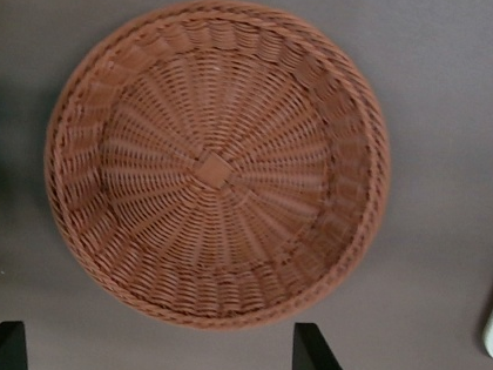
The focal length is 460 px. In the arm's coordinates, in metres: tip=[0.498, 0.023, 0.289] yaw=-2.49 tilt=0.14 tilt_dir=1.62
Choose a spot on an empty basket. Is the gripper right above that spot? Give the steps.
Empty basket: at (217, 162)
Where the gripper would land: (205, 157)
Gap right in the image: about 0.011 m
Gap up in the image: about -0.005 m
Image right, in the arm's axes = (cos(yaw), sin(yaw)) = (cos(-2.49), sin(-2.49)) = (-0.795, -0.606)
Image up, in the arm's axes = (-sin(yaw), cos(yaw)) = (0.606, -0.795)
Move = gap right * image right + gap up * image up = 0.011 * (-0.795, -0.606) + (-0.005) * (0.606, -0.795) = (-0.012, -0.003) m
New position = tip + move = (0.498, 0.023) + (-0.012, -0.003) = (0.486, 0.020) m
Length of the move = sqrt((-0.012)^2 + (-0.003)^2) = 0.012 m
Lined up (within 0.02 m)? 0.012 < 0.02, so yes
